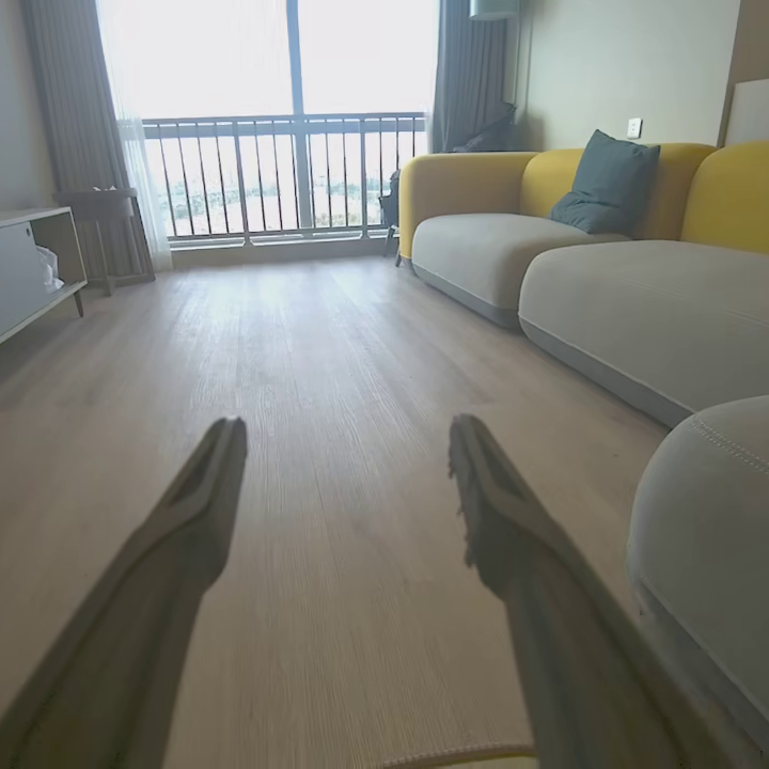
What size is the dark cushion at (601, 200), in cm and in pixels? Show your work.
Real size ~ 35.5 cm
Opposite edges: (589, 233), (624, 141)
Size in the image = sqrt((624 - 589)**2 + (233 - 141)**2) = 98 px
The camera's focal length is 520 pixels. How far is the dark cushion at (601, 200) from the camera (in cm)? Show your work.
Depth = focal length * real size / size in the image = 520 * 35.5 / 98 = 188.4 cm
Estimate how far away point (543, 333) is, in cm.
158.2
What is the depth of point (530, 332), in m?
1.655
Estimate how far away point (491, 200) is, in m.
2.600
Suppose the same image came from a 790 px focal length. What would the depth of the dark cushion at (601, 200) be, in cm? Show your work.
Depth = focal length * real size / size in the image = 790 * 35.5 / 98 = 286.2 cm
